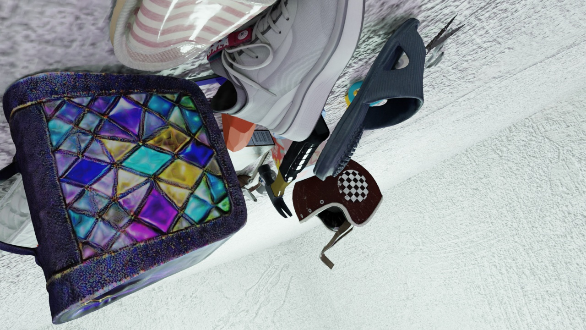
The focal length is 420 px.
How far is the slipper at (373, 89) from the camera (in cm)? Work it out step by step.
Edges: (418, 20), (322, 180)
Actual size across the line of sight ≈ 24.5 cm
Size in the image = √((418 - 322)² + (180 - 20)²) = 187 px
Distance = focal length · actual size / size in the image = 420 · 24.5 / 187 = 55.0 cm
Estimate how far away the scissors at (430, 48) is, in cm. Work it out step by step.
Edges: (400, 68), (463, 24)
Actual size across the line of sight ≈ 12.0 cm
Size in the image = √((463 - 400)² + (68 - 24)²) = 77 px
Distance = focal length · actual size / size in the image = 420 · 12.0 / 77 = 65.5 cm
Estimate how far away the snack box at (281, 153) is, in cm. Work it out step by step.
Edges: (271, 150), (322, 149)
Actual size across the line of sight ≈ 9.5 cm
Size in the image = √((322 - 271)² + (150 - 149)²) = 51 px
Distance = focal length · actual size / size in the image = 420 · 9.5 / 51 = 78.2 cm
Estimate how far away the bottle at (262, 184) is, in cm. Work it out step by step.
Edges: (273, 169), (258, 193)
Actual size across the line of sight ≈ 6.9 cm
Size in the image = √((273 - 258)² + (193 - 169)²) = 28 px
Distance = focal length · actual size / size in the image = 420 · 6.9 / 28 = 103.5 cm
